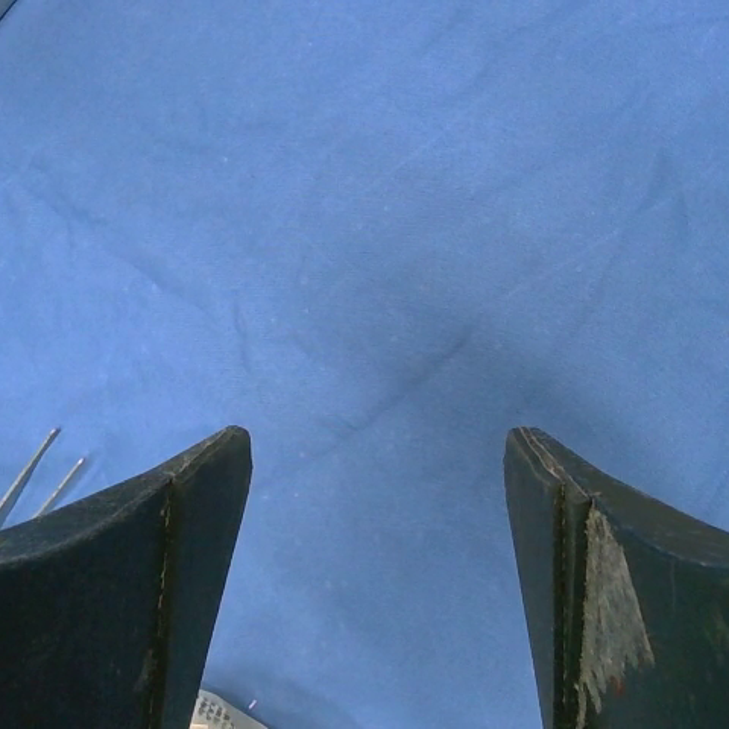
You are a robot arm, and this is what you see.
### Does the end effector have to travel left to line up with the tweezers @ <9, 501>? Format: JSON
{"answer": true}

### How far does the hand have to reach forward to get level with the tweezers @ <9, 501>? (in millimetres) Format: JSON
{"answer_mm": 46}

